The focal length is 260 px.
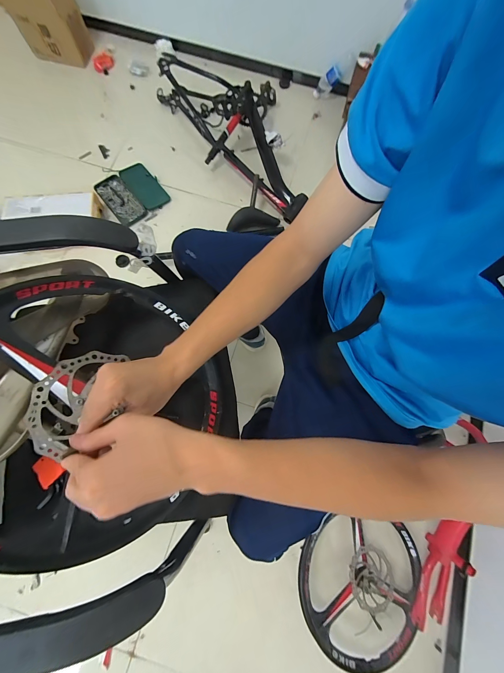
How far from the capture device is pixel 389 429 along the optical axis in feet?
1.440

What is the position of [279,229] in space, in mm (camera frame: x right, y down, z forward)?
(117, -455, 1100)

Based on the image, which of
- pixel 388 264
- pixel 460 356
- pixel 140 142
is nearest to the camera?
pixel 460 356

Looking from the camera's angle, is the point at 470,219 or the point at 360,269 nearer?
the point at 470,219

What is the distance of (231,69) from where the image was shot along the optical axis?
1.322 m

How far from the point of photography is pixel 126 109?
1.218 m

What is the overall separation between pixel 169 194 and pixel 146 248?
85.8cm

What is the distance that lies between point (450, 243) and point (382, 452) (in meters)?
0.215

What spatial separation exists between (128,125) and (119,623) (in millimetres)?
1642

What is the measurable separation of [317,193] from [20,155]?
5.299 ft

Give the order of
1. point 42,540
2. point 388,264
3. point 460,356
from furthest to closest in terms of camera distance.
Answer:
point 42,540 → point 388,264 → point 460,356

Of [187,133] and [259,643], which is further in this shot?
[187,133]

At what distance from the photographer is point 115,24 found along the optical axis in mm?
1290

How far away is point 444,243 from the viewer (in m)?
0.243

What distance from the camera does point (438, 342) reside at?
26.9 cm

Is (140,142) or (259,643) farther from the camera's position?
(140,142)

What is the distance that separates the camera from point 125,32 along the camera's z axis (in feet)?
4.403

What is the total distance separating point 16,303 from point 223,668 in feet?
3.988

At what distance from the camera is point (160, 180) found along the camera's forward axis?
1155 millimetres

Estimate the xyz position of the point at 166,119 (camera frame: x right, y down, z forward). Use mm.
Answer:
(-404, -1031, 1225)

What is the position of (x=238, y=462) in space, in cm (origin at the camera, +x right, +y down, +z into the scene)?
(-1.2, 11.4, 23.5)

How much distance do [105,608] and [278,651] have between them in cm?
100.4

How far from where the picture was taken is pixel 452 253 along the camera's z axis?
9.53 inches
